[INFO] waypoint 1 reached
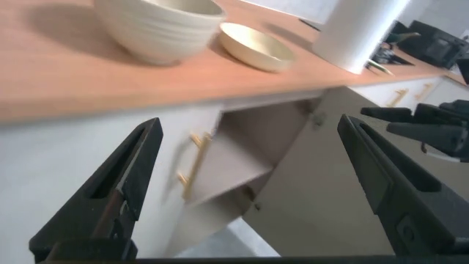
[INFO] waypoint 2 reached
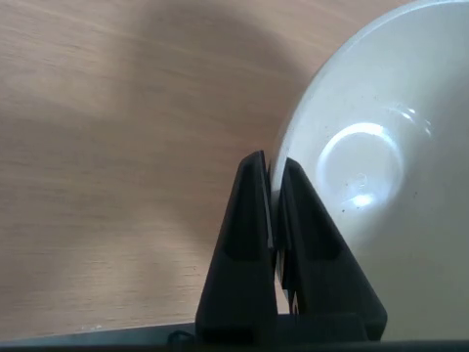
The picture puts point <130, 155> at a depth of 14.9 centimeters.
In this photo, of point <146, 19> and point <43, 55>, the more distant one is point <146, 19>.
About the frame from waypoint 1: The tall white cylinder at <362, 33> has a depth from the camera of 51.7 centimeters.
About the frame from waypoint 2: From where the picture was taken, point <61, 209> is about 13.1 centimeters away.
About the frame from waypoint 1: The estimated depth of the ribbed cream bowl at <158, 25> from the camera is 21.2 centimeters.
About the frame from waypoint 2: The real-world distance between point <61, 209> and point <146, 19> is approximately 11.1 centimeters.
